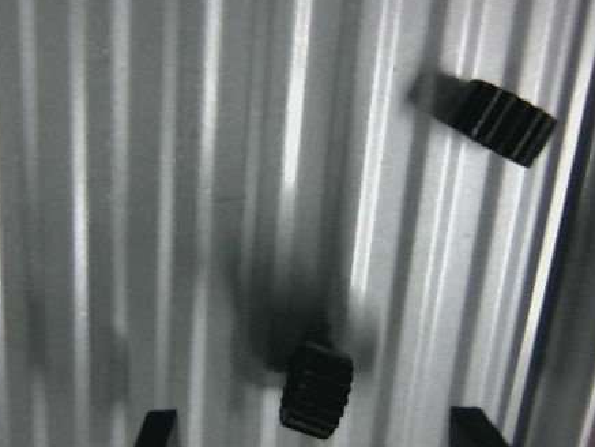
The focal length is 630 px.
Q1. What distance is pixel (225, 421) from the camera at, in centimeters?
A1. Around 17.3 centimeters

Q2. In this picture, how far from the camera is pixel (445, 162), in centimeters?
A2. Around 16.0 centimeters

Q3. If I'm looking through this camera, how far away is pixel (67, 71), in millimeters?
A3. Around 139 millimeters

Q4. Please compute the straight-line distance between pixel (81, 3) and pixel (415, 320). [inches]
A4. Around 4.5 inches

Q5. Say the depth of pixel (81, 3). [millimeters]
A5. Around 135 millimeters

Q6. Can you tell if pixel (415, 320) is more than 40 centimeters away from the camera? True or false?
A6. False

